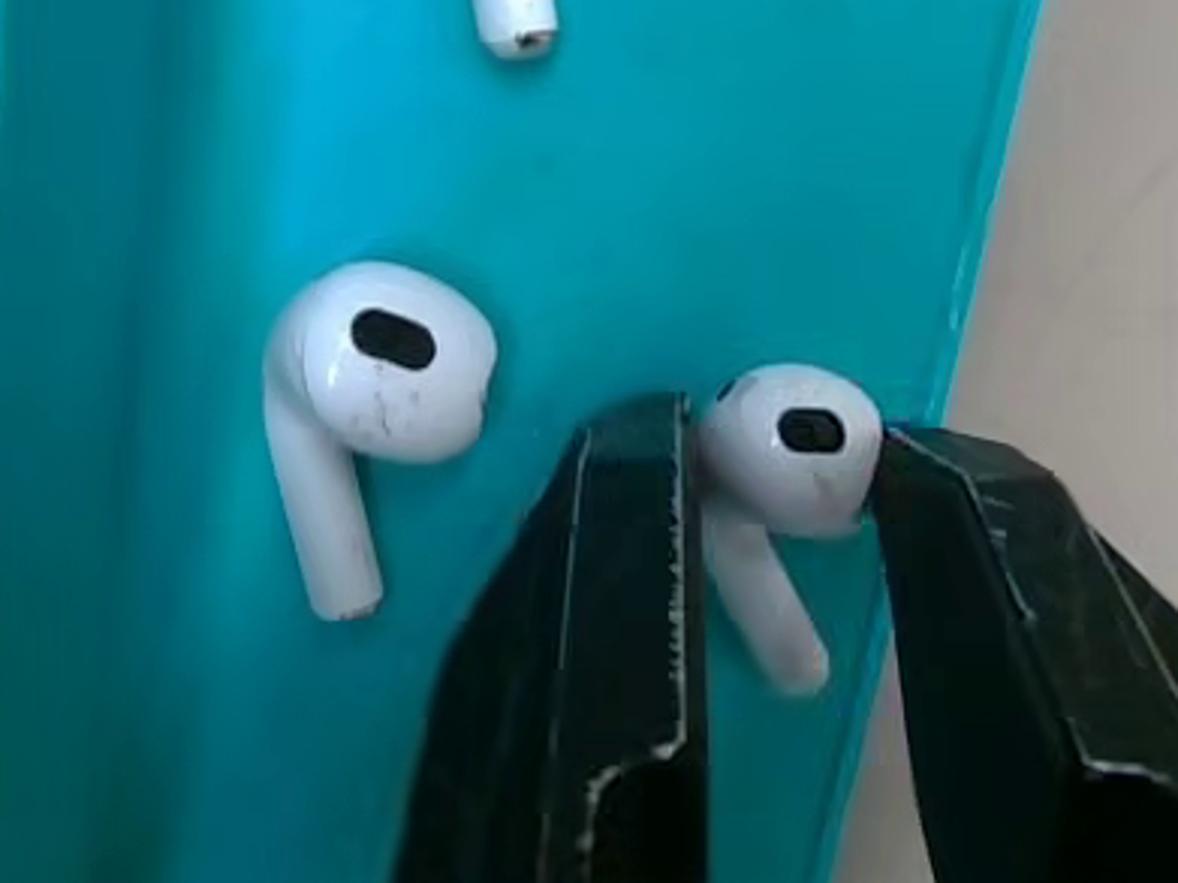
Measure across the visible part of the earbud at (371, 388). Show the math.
True size ~ 2.2 cm
Edges: (289, 527), (435, 281)
Size in pixels = sqrt((435 - 289)**2 + (527 - 281)**2) = 286 px
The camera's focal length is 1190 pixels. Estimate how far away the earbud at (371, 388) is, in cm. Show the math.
Depth = focal length * true size / size in pixels = 1190 * 2.2 / 286 = 9.2 cm
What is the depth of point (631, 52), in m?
0.098
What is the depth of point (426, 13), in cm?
9.2
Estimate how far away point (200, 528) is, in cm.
9.4
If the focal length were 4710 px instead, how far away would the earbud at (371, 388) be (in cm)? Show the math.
Depth = focal length * true size / size in pixels = 4710 * 2.2 / 286 = 36.2 cm
